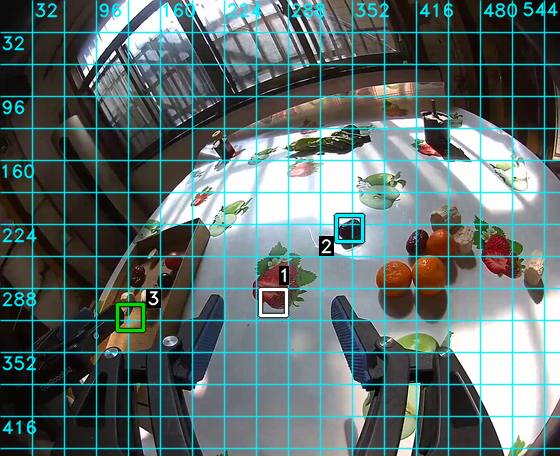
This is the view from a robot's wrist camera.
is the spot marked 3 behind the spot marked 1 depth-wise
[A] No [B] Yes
[B]
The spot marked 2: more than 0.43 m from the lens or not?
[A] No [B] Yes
[A]
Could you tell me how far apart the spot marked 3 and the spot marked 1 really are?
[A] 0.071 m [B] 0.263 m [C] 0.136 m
[B]
